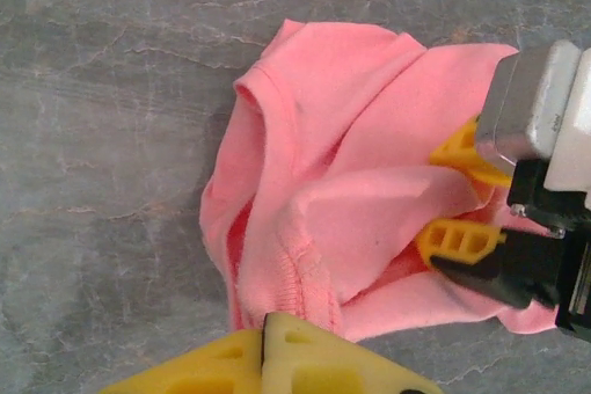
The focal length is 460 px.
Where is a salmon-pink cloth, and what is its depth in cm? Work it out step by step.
Location: (334, 89)
Endpoints: (366, 24), (380, 333)
Size in the image = √((380 − 366)² + (333 − 24)²) = 309 px
Physical size ≈ 19.2 cm
Distance = focal length × physical size / size in the image = 460 × 19.2 / 309 = 28.6 cm
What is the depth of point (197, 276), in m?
0.280
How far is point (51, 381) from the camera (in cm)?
25.1
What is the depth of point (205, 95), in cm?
29.6
